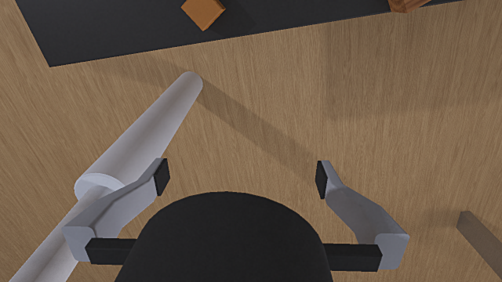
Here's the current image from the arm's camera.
> Right or left: which way to slide the gripper toward point (48, 237)? Reply in plain English.
Relative to the gripper, point (48, 237) is on the left.
> Quick one: in the hand's frame, is point (331, 16) up or down from the tool line, and how far? Reply in plain English.
In the wrist camera image, the vertical offset of point (331, 16) from the gripper's pointing line is 0.082 m up.
> What lateral correction lines the TCP up with the cube at (203, 11)? Reply in plain English.
Taken left-right from the claw, the cube at (203, 11) is located 0.049 m left.
> Relative to the hand, does point (135, 11) fall on the left or right? Reply in plain English.
Horizontally, point (135, 11) is offset from the gripper to the left.
